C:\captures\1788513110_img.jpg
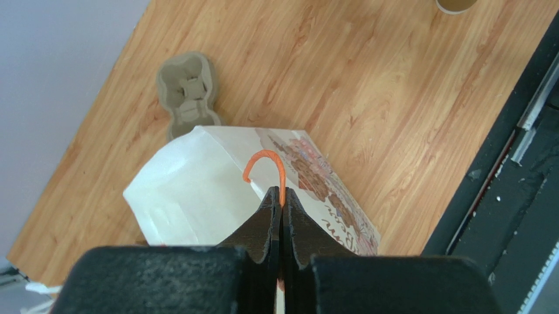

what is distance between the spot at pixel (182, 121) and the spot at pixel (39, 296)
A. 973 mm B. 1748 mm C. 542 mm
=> C.
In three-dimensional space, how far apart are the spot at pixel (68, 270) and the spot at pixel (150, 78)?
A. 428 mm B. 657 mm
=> A.
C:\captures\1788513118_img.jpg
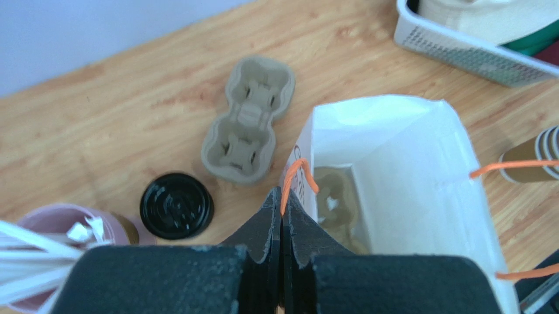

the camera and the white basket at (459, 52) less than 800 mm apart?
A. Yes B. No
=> A.
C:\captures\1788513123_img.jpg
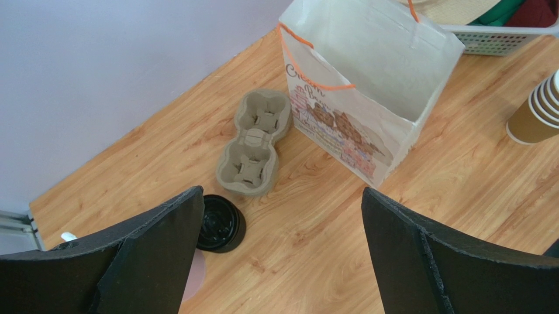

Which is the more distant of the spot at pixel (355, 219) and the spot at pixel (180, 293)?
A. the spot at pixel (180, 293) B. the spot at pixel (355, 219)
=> B.
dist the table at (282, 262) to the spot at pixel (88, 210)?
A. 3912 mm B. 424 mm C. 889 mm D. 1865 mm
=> B.
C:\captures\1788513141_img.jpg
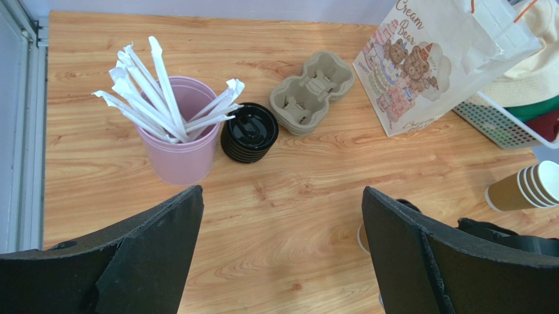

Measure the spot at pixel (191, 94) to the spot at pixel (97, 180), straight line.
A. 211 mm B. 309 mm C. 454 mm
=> A.
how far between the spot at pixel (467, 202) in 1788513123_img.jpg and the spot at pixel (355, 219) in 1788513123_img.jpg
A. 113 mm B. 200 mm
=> B.
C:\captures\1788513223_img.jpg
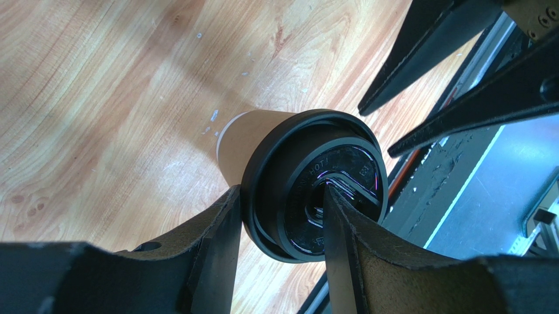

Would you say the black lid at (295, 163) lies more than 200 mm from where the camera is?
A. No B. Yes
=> A.
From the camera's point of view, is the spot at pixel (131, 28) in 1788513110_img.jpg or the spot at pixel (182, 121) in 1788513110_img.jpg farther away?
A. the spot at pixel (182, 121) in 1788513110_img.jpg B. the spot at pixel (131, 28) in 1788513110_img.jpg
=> B.
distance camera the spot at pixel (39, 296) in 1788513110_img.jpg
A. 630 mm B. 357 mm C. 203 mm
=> A.
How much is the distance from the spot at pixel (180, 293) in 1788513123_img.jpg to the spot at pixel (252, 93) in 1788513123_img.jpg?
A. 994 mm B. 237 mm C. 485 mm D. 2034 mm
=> C.
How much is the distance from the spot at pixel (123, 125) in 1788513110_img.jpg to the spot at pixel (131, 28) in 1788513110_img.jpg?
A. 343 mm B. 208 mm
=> B.
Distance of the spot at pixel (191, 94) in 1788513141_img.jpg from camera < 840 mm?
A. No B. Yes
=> B.
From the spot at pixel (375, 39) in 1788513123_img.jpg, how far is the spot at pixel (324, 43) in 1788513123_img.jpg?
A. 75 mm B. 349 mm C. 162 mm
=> A.
